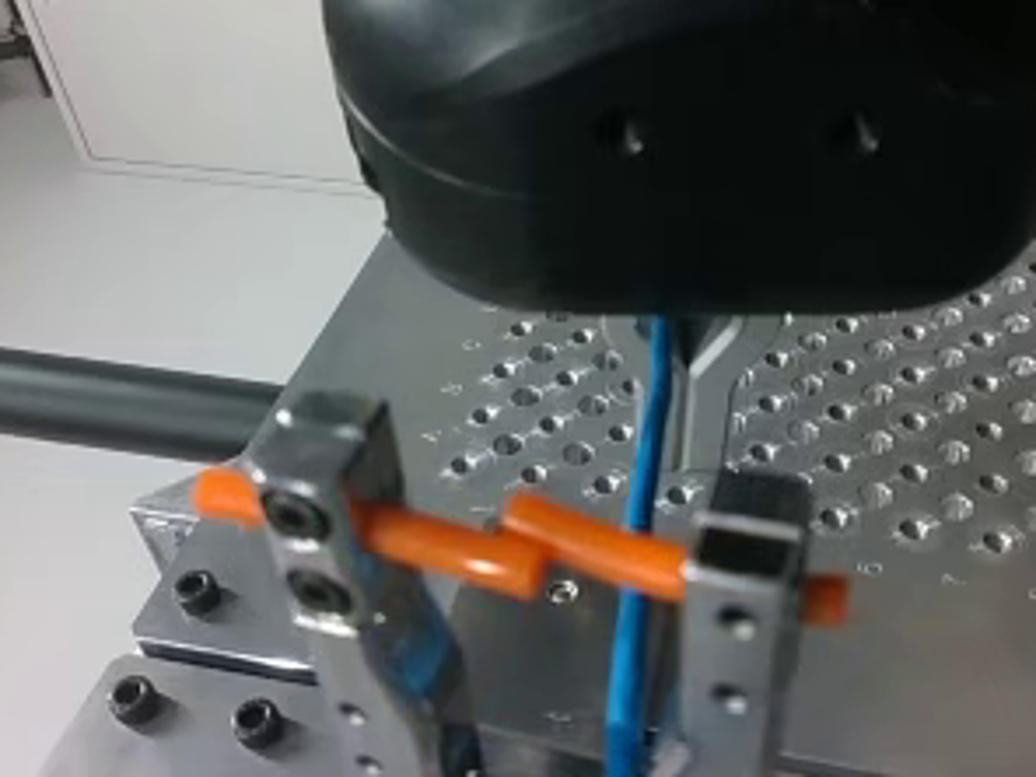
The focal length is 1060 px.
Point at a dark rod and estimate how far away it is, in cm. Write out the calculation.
Pixel: (61, 400)
Opposite edges: (52, 439), (63, 359)
Apparent size = √((63 − 52)² + (439 − 359)²) = 81 px
Actual size ≈ 2.8 cm
Depth = focal length × actual size ÷ apparent size = 1060 × 2.8 ÷ 81 = 36.6 cm
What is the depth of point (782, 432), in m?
0.299
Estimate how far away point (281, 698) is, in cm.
24.1
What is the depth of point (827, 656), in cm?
24.5
